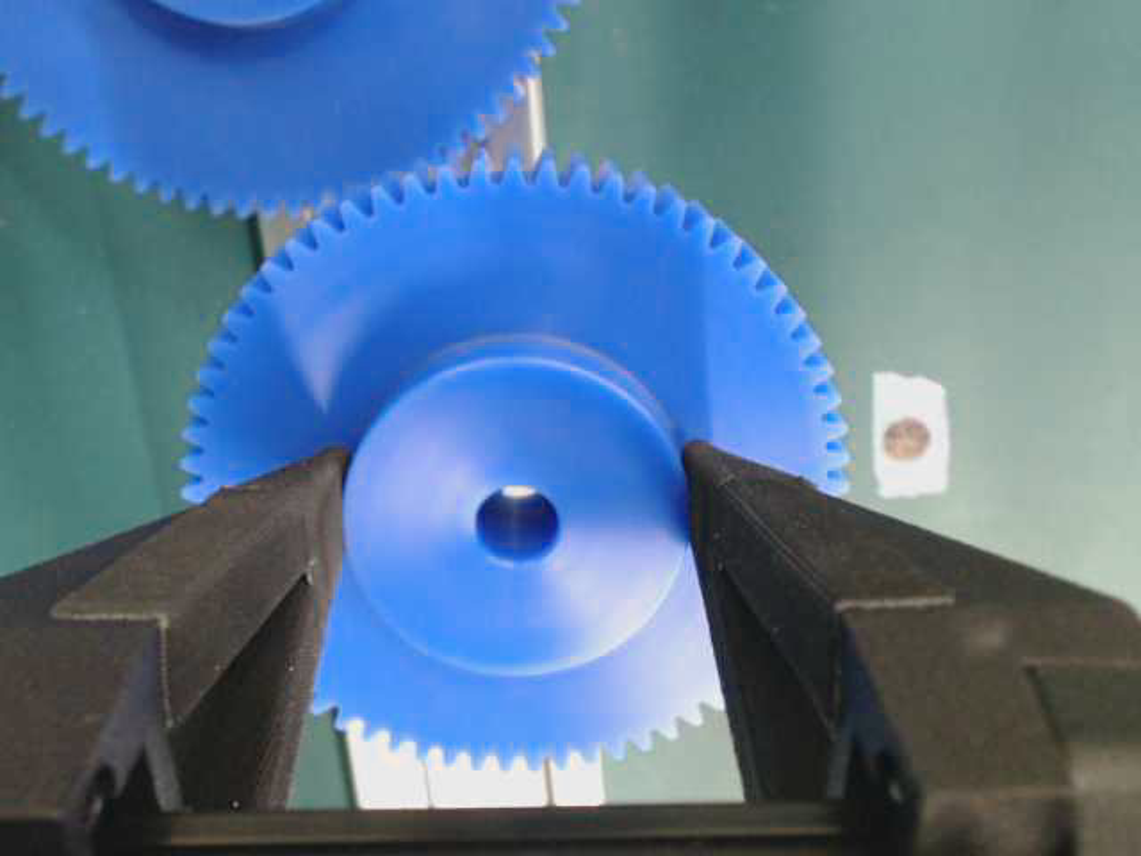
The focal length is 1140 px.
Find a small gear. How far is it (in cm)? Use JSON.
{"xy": [564, 304], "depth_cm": 16.5}
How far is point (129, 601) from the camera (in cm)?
10.5
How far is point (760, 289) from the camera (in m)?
0.165
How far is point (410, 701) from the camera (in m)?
0.179
